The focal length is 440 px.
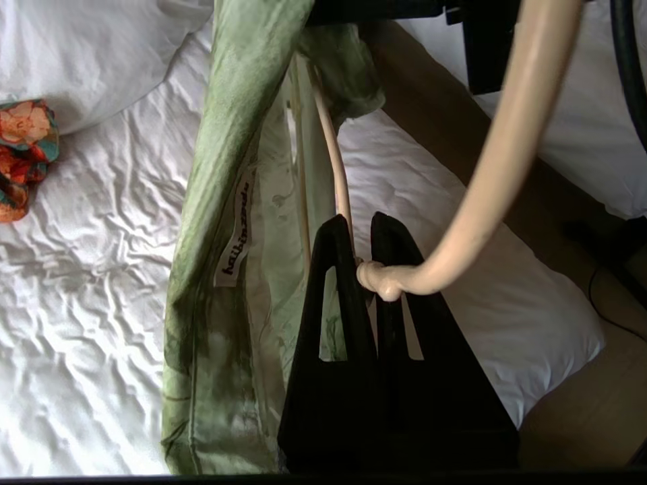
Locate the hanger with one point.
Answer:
(497, 169)

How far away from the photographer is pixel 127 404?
0.731 m

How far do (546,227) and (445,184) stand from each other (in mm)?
852

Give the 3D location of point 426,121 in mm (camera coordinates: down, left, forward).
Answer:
(-481, -411, 1749)

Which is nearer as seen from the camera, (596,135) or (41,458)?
(41,458)

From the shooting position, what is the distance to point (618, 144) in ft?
3.630

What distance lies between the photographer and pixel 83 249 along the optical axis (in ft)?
2.785

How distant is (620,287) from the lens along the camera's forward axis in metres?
1.469

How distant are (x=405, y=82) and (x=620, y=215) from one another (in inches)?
38.33

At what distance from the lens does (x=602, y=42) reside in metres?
1.129

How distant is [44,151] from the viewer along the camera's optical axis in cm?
84.9

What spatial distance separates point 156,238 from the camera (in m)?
0.856

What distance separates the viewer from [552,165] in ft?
4.400

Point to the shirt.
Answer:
[215,201]

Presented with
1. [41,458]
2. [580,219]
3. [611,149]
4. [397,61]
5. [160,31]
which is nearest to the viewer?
[41,458]

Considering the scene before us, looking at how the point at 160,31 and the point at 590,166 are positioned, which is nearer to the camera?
the point at 160,31

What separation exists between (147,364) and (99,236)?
283 mm

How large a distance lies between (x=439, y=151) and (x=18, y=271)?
1.396 metres

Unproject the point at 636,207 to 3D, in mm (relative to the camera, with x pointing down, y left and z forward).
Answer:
(-96, -849, 1178)
